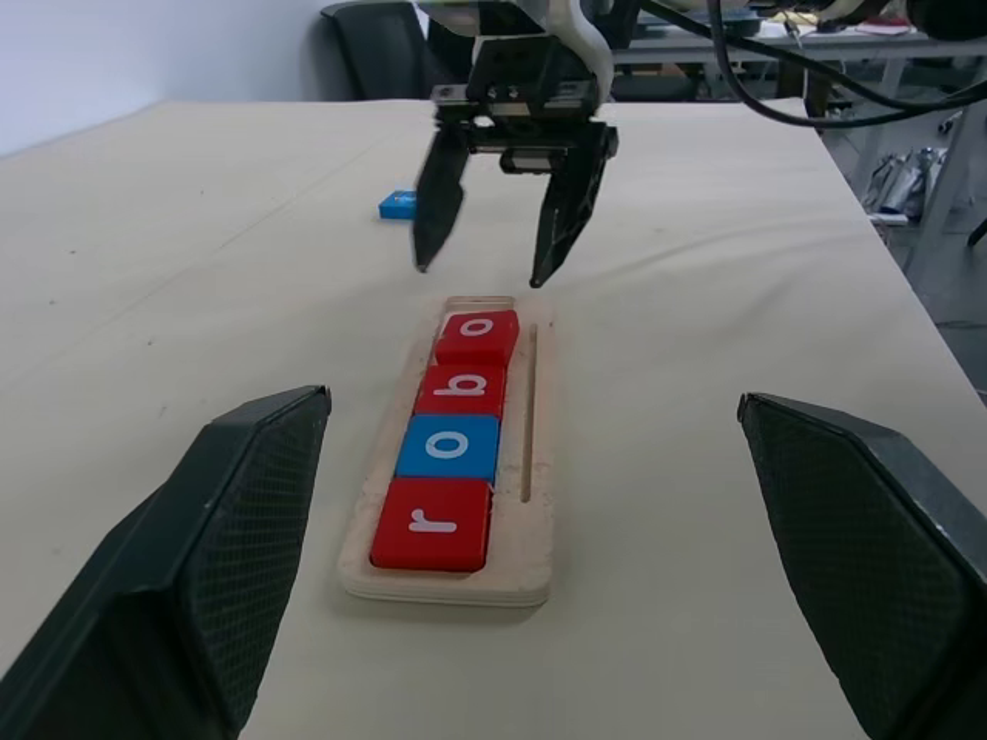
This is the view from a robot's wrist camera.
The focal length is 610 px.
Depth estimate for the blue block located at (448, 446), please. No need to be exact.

Looks like 21 cm.

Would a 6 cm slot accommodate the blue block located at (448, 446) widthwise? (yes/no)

Yes

